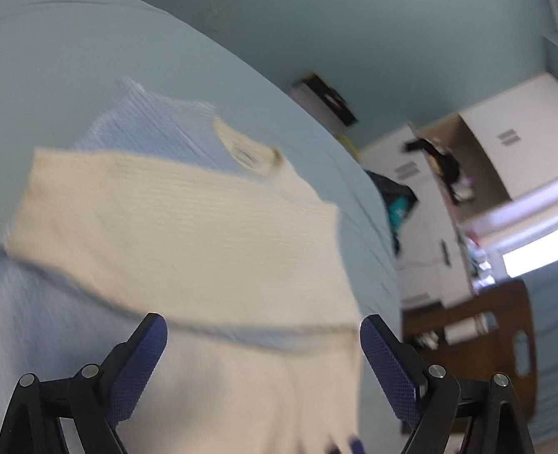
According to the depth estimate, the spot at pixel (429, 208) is 128 centimetres from the camera.
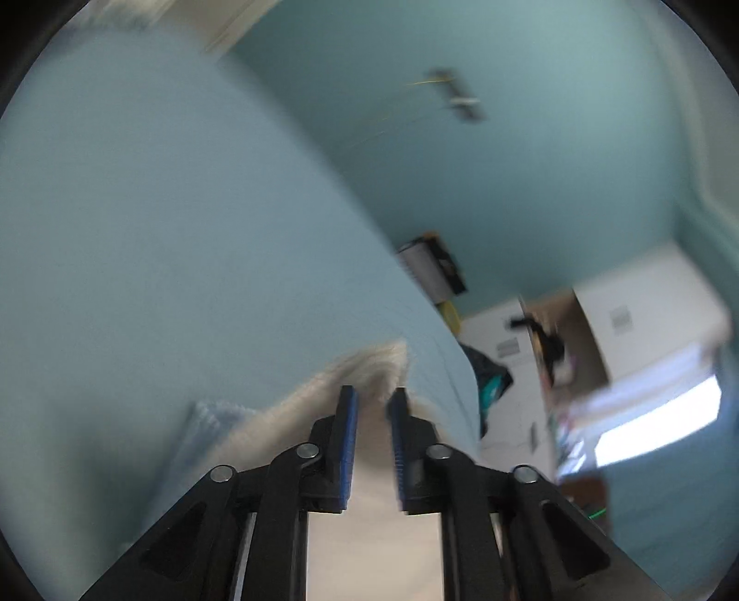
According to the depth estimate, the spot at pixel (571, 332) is 178 centimetres from the camera.
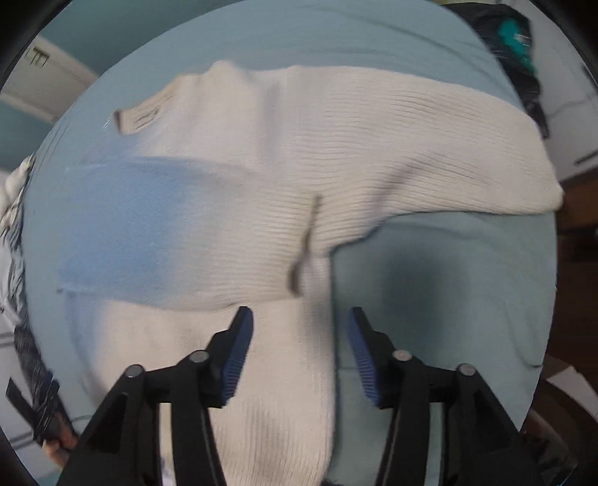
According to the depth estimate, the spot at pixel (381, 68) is 26 centimetres from the camera.
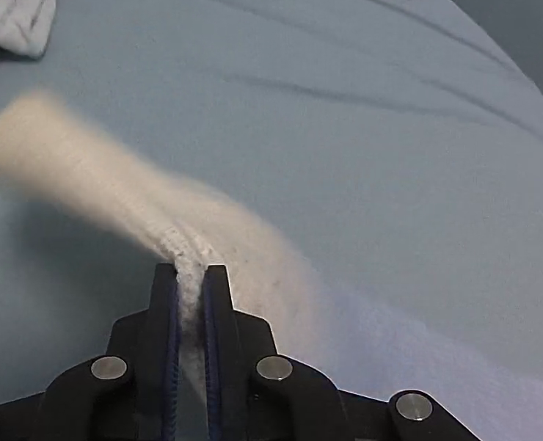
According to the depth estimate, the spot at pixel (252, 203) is 34 centimetres from the camera.
